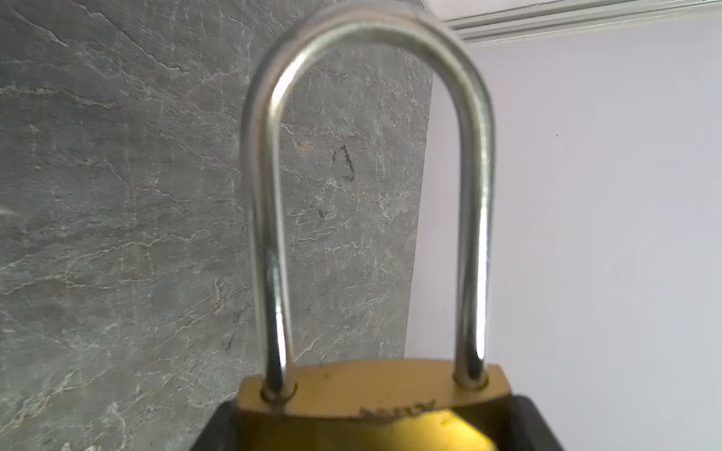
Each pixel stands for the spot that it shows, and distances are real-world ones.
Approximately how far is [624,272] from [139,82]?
1.964ft

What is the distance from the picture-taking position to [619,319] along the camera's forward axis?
22.09 inches

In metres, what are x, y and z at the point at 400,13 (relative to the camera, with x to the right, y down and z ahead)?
(0.007, -0.034, 0.068)

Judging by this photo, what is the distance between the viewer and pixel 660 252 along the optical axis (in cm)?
55.1

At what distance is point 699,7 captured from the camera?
21.83 inches

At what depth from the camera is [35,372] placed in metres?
0.203

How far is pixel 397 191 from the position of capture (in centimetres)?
56.6

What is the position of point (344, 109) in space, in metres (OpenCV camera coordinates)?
(-0.017, -0.115, 0.432)

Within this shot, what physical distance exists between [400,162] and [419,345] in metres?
0.251

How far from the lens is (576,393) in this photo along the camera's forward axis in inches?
22.48

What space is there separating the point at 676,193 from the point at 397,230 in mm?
374

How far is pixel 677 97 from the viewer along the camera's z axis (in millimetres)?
563

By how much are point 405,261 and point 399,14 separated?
0.540m

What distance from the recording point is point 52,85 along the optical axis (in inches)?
7.75

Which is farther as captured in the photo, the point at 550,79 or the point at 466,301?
the point at 550,79

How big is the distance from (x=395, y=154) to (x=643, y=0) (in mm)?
423

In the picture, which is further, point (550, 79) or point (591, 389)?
point (550, 79)

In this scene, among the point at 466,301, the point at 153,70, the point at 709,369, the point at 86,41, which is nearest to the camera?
the point at 466,301

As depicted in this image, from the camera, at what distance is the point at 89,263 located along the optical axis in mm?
220

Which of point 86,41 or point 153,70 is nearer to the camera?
point 86,41

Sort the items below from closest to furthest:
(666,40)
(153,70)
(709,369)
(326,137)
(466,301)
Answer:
(466,301) < (153,70) < (326,137) < (709,369) < (666,40)

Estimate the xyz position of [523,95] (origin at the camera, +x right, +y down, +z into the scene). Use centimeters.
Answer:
(26.2, -19.8, 65.8)

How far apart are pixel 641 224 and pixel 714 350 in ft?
0.519
